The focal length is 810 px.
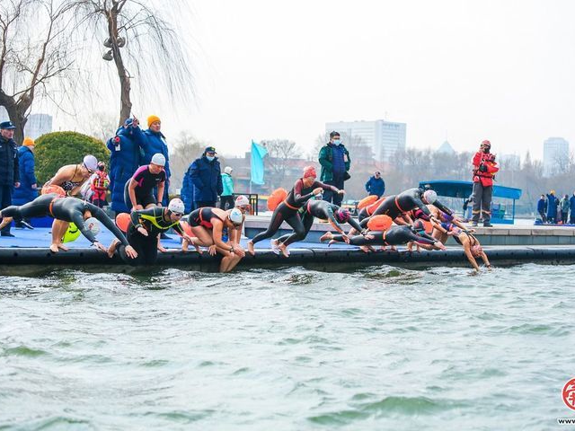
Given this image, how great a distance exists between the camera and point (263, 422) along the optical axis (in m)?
6.10

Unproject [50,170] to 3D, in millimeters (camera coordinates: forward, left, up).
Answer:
(25946, 7590, 1455)

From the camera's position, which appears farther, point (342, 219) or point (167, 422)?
point (342, 219)

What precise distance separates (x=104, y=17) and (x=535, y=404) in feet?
66.1

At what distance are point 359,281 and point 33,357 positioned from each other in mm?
7063

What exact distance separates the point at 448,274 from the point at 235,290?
5164 mm

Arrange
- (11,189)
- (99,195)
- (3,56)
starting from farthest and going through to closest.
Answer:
1. (3,56)
2. (99,195)
3. (11,189)

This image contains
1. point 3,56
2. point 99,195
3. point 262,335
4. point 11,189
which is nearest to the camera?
point 262,335

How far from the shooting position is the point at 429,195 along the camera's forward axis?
15353 millimetres

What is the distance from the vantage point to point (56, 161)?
85.3ft

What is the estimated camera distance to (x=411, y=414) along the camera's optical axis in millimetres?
6364

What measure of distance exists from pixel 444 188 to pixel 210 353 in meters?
23.5

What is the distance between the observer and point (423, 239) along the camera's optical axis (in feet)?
50.5

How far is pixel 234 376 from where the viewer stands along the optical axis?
7283mm

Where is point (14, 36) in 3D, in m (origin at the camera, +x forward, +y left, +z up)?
(24.41, 8.22, 5.40)

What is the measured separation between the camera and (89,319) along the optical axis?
9456 millimetres

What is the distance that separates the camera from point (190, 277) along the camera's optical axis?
509 inches

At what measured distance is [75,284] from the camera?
463 inches

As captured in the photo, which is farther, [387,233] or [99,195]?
[99,195]

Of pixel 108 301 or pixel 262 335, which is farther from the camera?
pixel 108 301

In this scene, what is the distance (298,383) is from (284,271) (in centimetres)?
724

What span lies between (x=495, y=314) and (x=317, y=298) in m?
2.53

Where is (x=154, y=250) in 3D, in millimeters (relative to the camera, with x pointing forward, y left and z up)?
(12727, 2101, -545)
